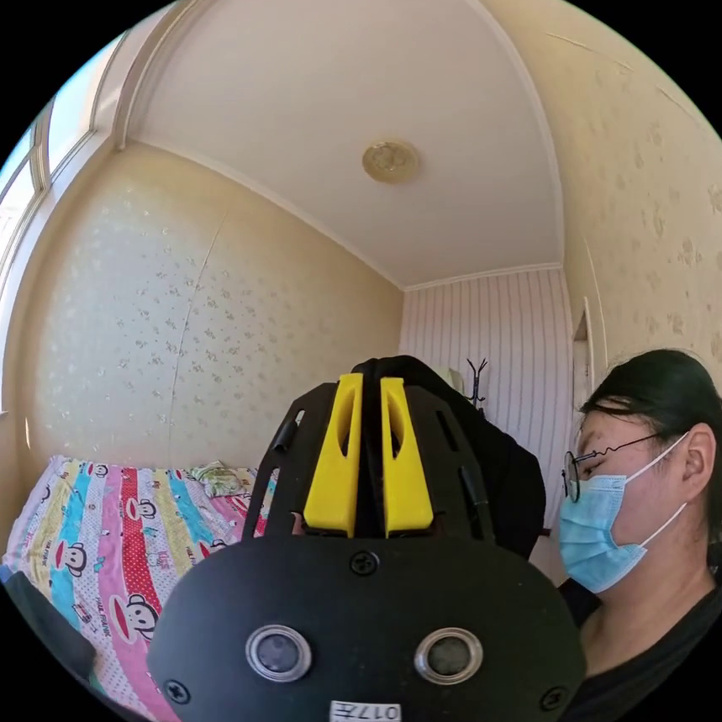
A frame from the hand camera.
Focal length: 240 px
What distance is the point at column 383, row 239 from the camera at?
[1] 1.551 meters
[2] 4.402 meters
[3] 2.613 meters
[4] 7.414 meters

3

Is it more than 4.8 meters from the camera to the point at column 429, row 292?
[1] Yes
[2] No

2

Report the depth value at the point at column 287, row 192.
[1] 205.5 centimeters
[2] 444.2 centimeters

1

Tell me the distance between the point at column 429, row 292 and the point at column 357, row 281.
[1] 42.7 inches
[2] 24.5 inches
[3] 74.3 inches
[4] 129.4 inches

1

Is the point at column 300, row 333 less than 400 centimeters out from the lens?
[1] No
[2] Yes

2

